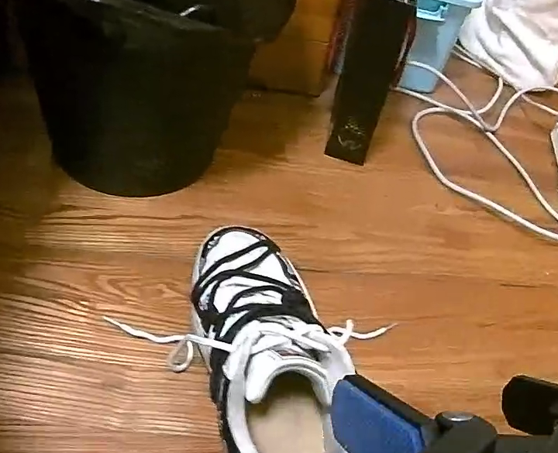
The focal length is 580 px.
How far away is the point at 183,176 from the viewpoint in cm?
58.9

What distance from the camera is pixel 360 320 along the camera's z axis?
1.759ft

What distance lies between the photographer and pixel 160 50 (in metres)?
0.431

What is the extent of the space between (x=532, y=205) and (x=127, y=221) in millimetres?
526

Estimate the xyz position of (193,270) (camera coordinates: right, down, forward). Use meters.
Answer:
(-0.079, 0.041, 0.532)

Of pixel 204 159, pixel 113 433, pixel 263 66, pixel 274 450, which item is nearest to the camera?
pixel 274 450

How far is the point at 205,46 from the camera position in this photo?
445mm

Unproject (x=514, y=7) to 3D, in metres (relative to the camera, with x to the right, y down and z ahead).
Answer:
(0.428, -0.374, 0.908)

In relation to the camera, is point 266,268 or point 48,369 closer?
point 48,369

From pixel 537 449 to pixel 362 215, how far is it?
21.87 inches

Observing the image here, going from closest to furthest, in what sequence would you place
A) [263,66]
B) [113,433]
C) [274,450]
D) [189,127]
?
[274,450], [113,433], [189,127], [263,66]

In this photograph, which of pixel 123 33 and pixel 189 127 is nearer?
pixel 123 33

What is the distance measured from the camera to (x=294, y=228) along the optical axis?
60.1cm

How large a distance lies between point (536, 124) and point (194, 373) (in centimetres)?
73.3

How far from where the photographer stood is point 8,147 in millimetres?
593

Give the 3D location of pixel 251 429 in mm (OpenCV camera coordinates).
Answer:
(-14, 130, 357)

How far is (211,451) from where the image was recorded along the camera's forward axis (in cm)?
41.4

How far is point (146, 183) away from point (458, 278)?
0.344 m

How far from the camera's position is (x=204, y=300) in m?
0.445

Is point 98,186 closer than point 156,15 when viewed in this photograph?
No

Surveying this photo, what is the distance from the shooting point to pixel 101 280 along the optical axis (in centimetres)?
49.9

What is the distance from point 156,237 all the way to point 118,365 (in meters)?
0.146

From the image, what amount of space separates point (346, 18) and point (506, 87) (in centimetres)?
41.2
